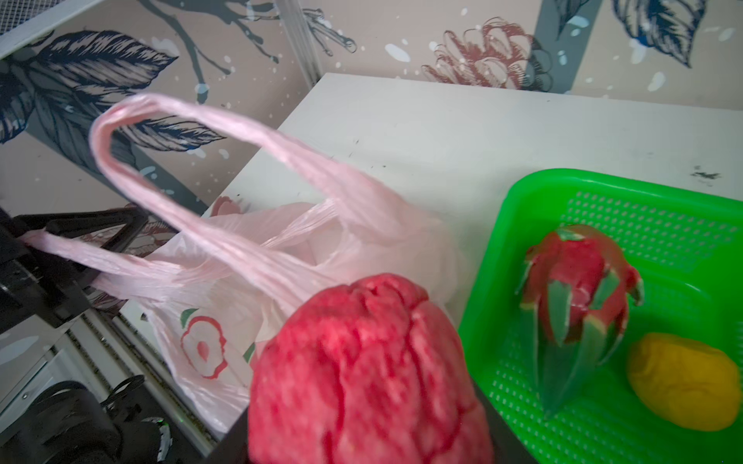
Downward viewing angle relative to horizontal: 56°
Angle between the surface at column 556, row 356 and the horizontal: 59°
